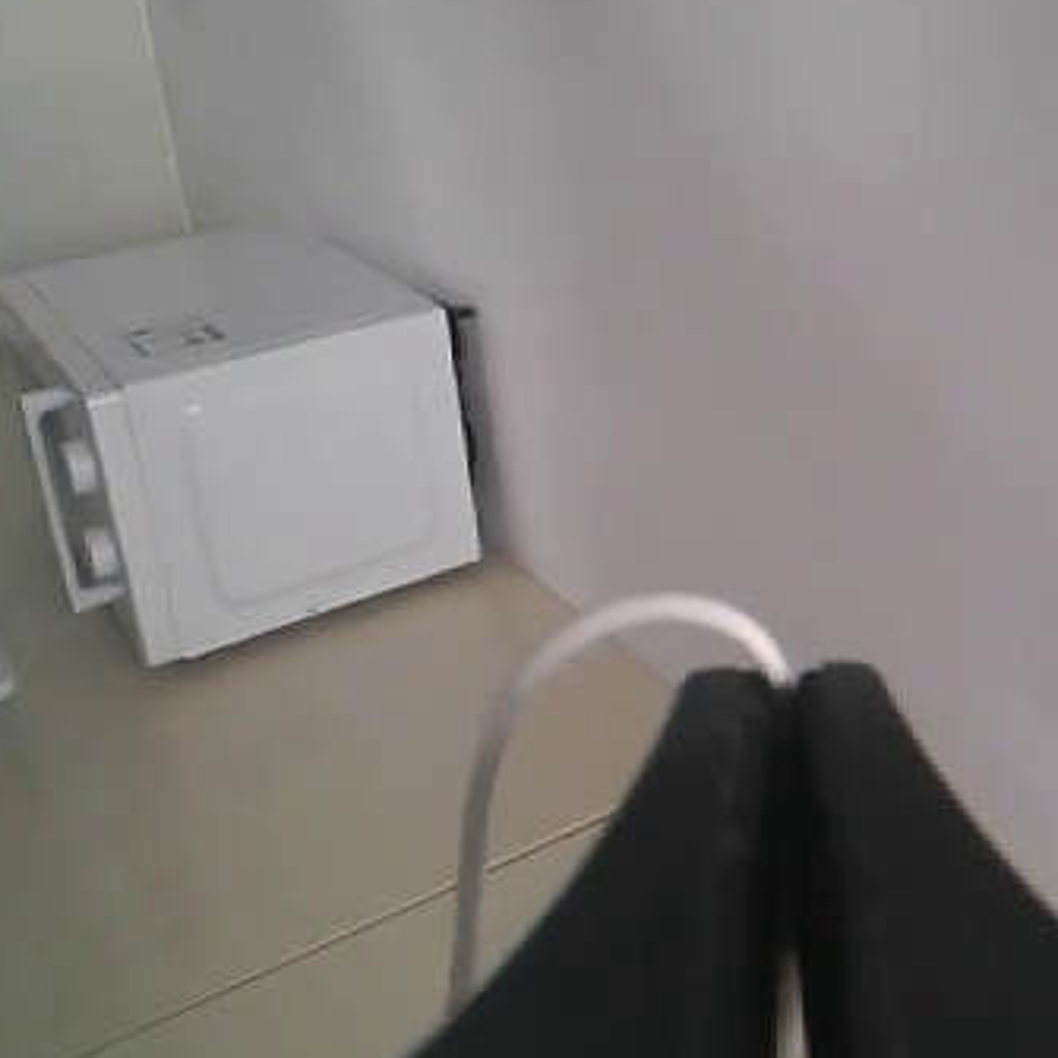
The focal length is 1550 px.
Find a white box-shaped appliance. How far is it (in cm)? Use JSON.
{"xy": [225, 446], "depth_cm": 126.4}
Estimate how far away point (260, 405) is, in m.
1.27
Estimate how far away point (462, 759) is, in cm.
115.6
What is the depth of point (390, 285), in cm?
140.5
